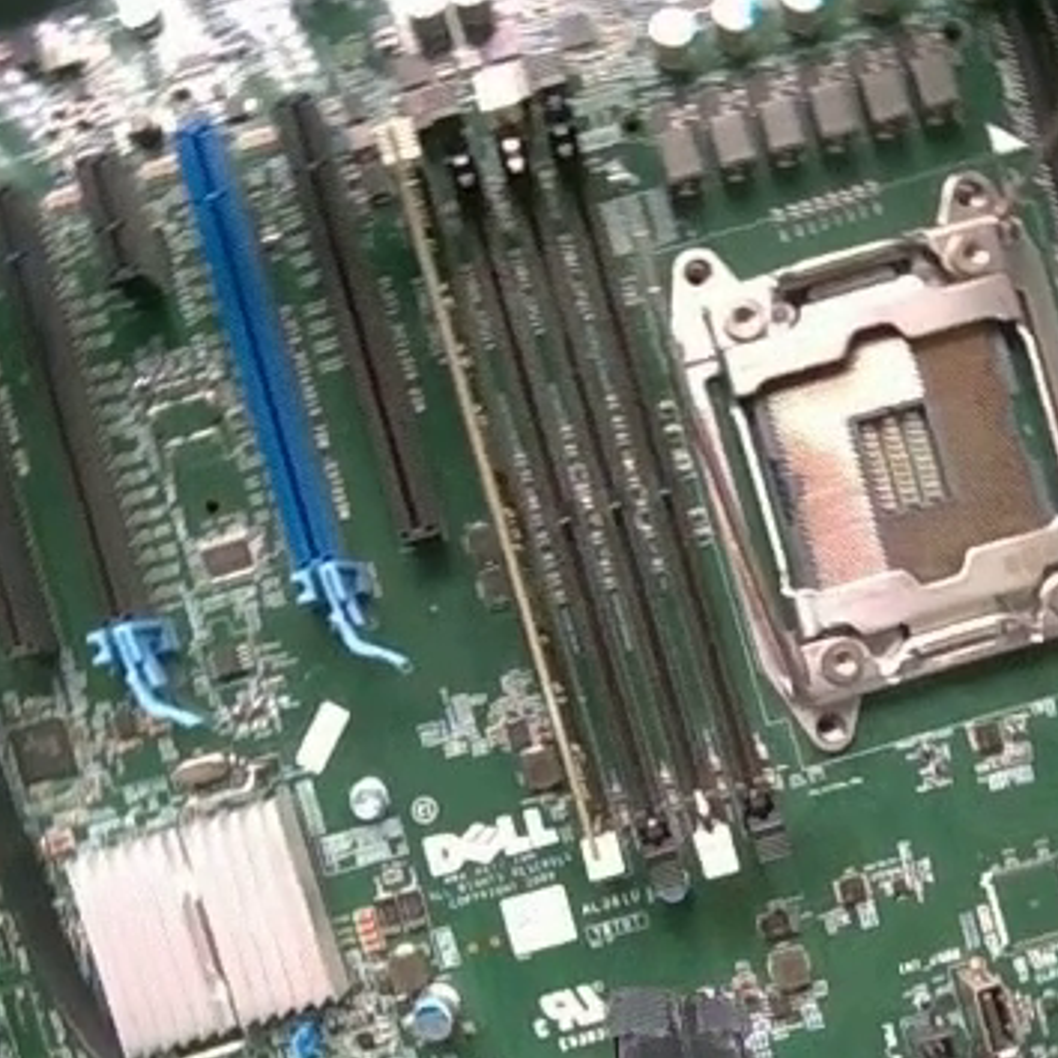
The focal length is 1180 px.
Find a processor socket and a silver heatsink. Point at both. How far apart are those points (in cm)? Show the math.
Processor socket: at (916, 518), depth ≈ 23.2 cm
Silver heatsink: at (204, 916), depth ≈ 23.0 cm
Difference across the image ≈ 16.0 cm
Depth difference = 23.2 − 23.0 = 0.2 cm
Straight-line distance = √(difference across the image² + depth difference²) = √(16.0² + 0.2²) = 16.0 cm
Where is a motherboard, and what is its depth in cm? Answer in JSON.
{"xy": [590, 509], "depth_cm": 23.5}
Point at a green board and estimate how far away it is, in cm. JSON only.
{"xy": [1041, 823], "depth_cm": 23.6}
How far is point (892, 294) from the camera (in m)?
0.229
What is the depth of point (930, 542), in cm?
23.2
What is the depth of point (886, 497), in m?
0.233
